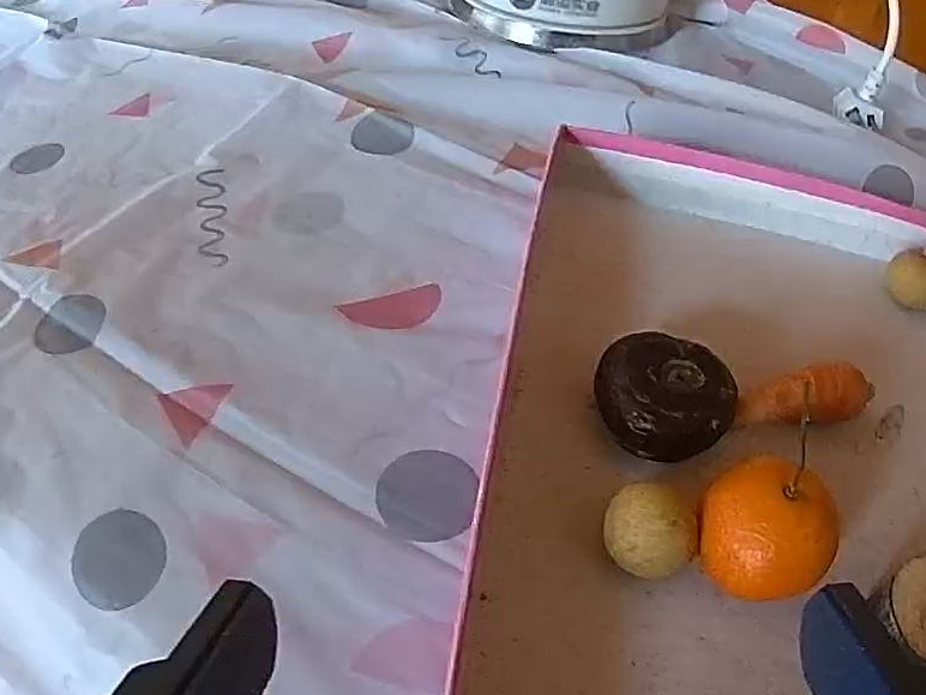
**In terms of depth, which comes first from the camera: the dark round fruit or the potato?**
The potato is closer to the camera.

**I need the width of the dark round fruit. Report lengths in inches.**
Roughly 1.8 in.

**Depth of the small carrot from the viewer, in inches?**
Somewhere near 9.4 in.

